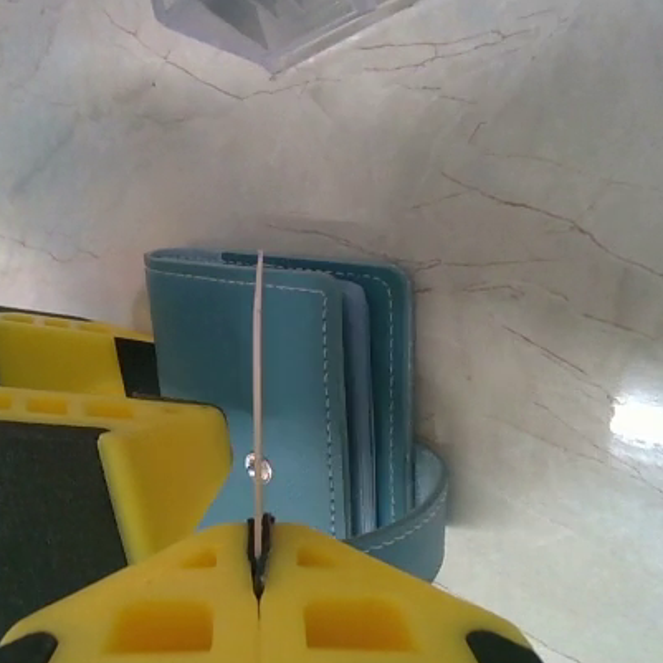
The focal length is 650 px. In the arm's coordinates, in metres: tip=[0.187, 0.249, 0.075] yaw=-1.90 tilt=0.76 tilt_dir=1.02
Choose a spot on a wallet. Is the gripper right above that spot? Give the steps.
Wallet: pixel (352, 478)
Where the gripper would land: (471, 408)
Gap right in the image ≈ -0.020 m
Gap up in the image ≈ -0.018 m
Image right, in the arm's axes = (cos(yaw), sin(yaw)) = (cos(-1.90), sin(-1.90)) = (-0.323, -0.946)
Image up, in the arm's axes = (-sin(yaw), cos(yaw)) = (0.946, -0.323)
Move = gap right * image right + gap up * image up = -0.020 * (-0.323, -0.946) + (-0.018) * (0.946, -0.323) = (-0.011, 0.025) m
New position = tip + move = (0.187, 0.249) + (-0.011, 0.025) = (0.176, 0.274) m
Length of the move = sqrt((-0.011)^2 + 0.025^2) = 0.027 m
Lined up (within 0.02 m)? 0.027 >= 0.02, so no
